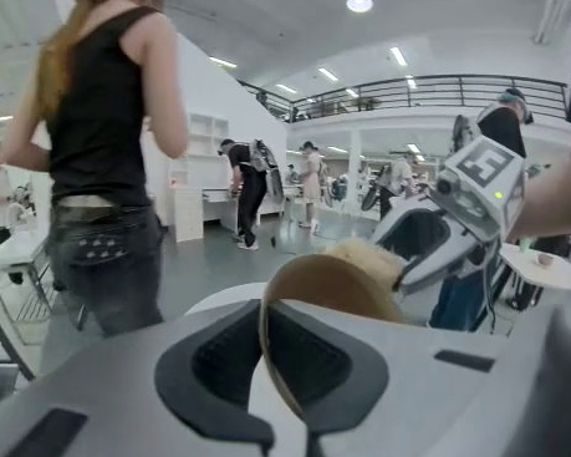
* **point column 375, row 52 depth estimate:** 4.27 metres
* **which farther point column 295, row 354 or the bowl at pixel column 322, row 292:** the bowl at pixel column 322, row 292
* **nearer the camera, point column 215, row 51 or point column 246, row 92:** point column 246, row 92
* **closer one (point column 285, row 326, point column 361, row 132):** point column 285, row 326
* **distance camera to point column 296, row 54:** 5.09 metres
